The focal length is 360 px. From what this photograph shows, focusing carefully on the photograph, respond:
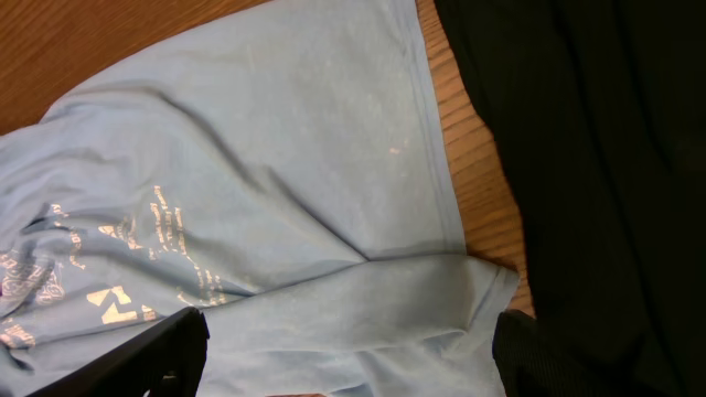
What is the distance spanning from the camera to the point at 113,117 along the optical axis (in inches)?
12.78

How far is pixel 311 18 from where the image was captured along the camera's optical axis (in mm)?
275

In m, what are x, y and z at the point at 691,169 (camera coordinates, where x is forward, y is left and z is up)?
(0.208, -0.200, 0.016)

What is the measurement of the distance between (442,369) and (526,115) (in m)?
0.198

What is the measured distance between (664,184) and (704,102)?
0.049 metres

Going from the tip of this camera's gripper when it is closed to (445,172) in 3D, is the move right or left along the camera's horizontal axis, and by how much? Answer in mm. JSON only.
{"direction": "right", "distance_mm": 70}

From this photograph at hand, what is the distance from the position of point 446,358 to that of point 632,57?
0.237 m

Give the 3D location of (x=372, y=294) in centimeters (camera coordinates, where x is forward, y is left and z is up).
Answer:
(28.4, -1.8, -7.8)

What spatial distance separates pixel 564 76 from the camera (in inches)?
8.58

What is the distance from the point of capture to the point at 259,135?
294mm

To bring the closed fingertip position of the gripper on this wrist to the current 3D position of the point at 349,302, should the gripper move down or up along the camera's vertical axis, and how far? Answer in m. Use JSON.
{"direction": "down", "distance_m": 0.051}

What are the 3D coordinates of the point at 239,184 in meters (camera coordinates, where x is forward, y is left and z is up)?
(0.302, 0.093, 0.010)

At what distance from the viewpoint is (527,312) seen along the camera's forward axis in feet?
0.850

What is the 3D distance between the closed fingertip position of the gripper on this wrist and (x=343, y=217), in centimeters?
19.0

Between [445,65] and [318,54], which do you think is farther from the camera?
[318,54]

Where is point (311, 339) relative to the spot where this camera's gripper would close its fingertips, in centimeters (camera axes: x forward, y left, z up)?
(20.5, 3.2, -8.4)

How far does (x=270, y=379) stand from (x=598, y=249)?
276mm

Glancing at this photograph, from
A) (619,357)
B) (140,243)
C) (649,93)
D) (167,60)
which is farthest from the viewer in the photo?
(140,243)

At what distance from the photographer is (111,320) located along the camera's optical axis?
348 mm

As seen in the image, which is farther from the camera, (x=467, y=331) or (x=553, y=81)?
(x=467, y=331)

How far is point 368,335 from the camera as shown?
28.8 centimetres

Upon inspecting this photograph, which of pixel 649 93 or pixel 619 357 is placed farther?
pixel 619 357

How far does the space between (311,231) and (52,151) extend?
0.898ft

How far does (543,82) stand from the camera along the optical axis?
22.2 centimetres

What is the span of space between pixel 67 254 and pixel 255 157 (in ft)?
0.748

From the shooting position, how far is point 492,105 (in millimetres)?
238

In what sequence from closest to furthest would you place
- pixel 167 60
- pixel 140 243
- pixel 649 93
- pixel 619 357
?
1. pixel 649 93
2. pixel 619 357
3. pixel 167 60
4. pixel 140 243
